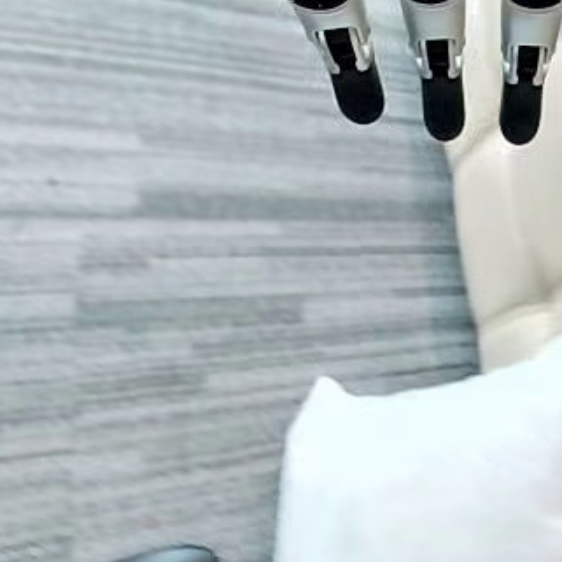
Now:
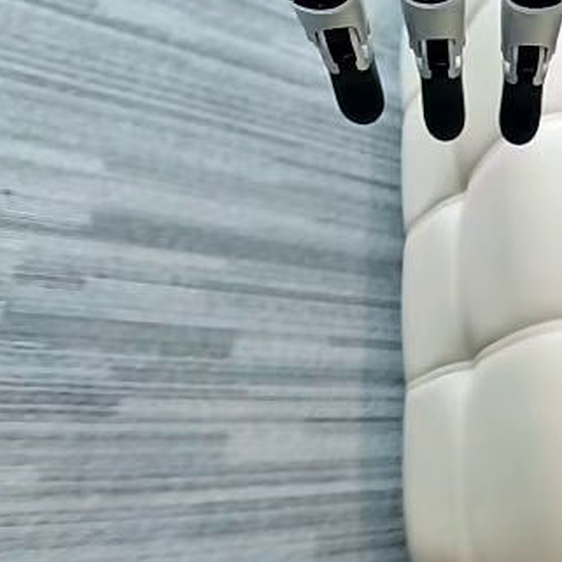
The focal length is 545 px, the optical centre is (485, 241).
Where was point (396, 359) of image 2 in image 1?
[462, 304]
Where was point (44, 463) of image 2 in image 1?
[146, 446]
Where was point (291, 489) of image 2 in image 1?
hidden
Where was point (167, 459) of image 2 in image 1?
[260, 426]
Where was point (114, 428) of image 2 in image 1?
[206, 404]
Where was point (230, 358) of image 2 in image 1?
[302, 322]
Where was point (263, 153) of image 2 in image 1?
[295, 106]
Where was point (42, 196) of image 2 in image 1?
[87, 183]
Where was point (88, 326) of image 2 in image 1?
[160, 308]
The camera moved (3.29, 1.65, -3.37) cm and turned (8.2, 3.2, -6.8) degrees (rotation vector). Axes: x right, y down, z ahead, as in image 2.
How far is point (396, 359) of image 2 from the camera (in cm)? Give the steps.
Same point in image 1: (462, 304)
Lens distortion: small
With the camera's turn undone = (462, 304) rotated by (-8.2, -3.2, 6.8) degrees = (418, 380)
Parallax in x = 418 - 396 = 22 px
Pixels from centre = 418 - 485 = -67 px
Depth = (focal length * move right - pixels from centre * move ahead) / parallax = (545 * 3.29 - (-67) * (-3.37)) / 22 = (1793.05 - 225.79) / 22 = 1567.26 / 22 = 71.2 cm
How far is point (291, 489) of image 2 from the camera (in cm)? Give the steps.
Same point in image 1: hidden, so can't triangulate
Depth: about 58.4 cm
